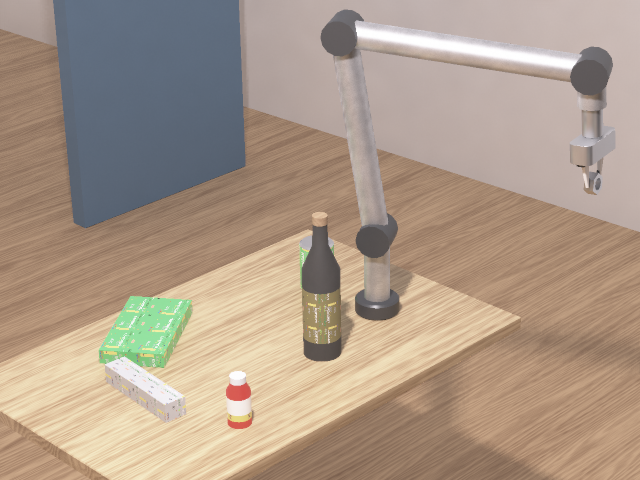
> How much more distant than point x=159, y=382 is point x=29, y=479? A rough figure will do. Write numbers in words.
one hundred twenty-three centimetres
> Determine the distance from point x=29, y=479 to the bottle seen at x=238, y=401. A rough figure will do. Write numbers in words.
one hundred fifty-one centimetres
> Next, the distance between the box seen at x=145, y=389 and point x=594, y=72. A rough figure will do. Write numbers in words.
one hundred two centimetres
